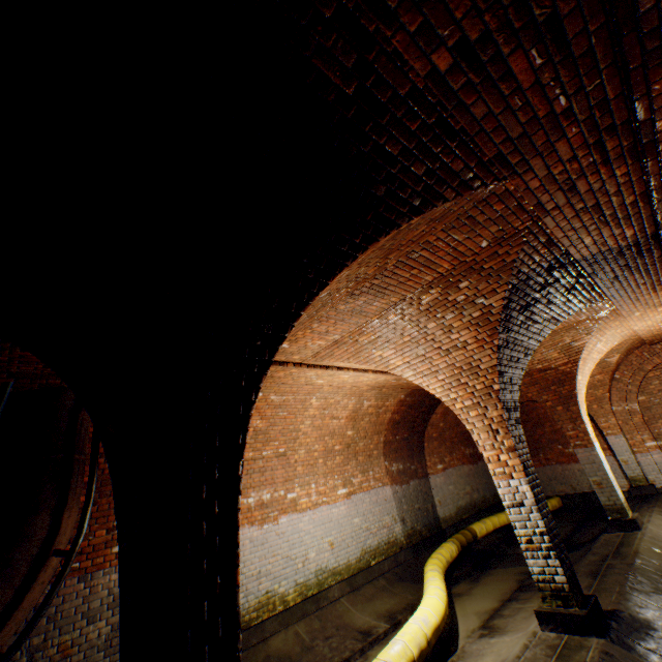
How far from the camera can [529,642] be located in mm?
4172

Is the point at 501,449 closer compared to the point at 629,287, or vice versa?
the point at 501,449

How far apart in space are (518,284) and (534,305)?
895 millimetres

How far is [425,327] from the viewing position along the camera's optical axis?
16.6 feet

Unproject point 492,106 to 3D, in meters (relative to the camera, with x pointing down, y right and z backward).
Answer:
(-1.45, 1.05, -2.14)

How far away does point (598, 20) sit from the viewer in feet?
5.93

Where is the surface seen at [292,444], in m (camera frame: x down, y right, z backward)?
(2.73, -0.93, -7.96)

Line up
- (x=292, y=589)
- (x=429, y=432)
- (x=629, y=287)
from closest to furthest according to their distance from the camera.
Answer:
(x=629, y=287)
(x=292, y=589)
(x=429, y=432)

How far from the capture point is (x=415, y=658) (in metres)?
4.28

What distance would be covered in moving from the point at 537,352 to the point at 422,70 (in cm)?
814

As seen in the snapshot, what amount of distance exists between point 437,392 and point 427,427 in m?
6.98

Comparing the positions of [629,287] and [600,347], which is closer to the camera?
[629,287]

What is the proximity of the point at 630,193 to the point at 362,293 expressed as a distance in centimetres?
287

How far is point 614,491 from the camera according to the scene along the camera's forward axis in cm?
779

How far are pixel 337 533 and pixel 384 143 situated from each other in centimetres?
859

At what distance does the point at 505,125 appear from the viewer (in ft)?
7.51

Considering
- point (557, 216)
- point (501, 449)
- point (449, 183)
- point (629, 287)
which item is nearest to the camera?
point (449, 183)

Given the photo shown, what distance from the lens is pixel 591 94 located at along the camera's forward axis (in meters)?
2.21

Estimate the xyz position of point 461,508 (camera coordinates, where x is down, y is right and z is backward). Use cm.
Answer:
(638, 470, -1190)

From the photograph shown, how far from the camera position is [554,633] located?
13.9 feet

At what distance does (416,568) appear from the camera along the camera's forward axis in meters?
8.68

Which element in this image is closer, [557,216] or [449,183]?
[449,183]

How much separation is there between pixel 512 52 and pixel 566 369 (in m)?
8.48
